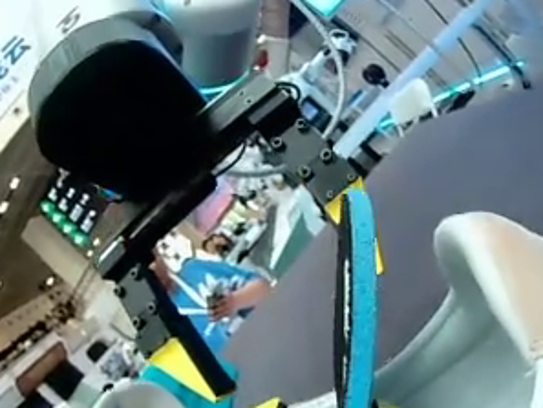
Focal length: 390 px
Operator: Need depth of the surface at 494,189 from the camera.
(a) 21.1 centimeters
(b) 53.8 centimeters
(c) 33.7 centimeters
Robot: c
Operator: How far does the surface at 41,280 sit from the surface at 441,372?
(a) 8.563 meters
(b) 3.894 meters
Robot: a
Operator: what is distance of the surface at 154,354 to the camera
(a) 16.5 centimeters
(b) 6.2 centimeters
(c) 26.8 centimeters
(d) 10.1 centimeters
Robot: a
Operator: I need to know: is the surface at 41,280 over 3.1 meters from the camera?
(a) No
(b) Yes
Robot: b
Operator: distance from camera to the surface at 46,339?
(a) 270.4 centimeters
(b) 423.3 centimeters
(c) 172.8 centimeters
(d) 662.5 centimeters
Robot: d
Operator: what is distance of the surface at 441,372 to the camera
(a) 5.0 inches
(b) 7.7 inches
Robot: a
